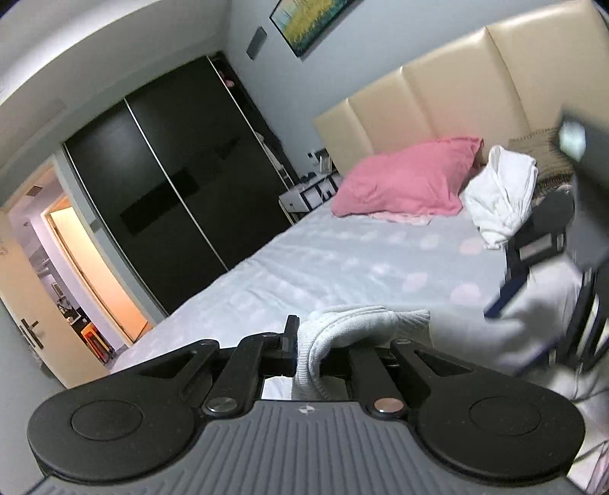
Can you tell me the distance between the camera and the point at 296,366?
10.3 centimetres

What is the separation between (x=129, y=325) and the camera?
3.180m

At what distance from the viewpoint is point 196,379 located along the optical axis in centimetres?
7.6

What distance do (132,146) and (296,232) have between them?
180.1 cm

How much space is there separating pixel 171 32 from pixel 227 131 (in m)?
1.161

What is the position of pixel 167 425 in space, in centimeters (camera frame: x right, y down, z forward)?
(-3.0, 3.7, 4.8)

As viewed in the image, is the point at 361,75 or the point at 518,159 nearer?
the point at 518,159

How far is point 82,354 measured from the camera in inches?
71.52

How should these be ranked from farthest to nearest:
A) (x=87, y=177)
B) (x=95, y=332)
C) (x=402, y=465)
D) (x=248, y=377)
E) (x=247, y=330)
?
(x=95, y=332) → (x=87, y=177) → (x=247, y=330) → (x=248, y=377) → (x=402, y=465)

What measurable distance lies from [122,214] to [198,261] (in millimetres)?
834

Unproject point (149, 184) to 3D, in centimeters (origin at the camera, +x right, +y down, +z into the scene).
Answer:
(-139.3, -61.9, 219.9)

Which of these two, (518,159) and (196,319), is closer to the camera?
(518,159)

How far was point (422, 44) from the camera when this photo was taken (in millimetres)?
925

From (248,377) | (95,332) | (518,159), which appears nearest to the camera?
(248,377)

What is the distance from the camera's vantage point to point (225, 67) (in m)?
2.376

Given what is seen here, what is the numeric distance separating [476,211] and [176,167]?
2388 mm

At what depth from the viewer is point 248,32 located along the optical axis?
71.21 inches

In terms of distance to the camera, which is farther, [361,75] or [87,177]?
[87,177]

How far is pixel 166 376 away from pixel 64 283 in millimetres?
4310

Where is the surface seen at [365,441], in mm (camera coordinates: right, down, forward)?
(12, 38, 47)

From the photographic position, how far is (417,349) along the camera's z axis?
3.58 inches

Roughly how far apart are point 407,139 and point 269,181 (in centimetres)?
162.0

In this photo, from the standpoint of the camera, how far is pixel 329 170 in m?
2.077
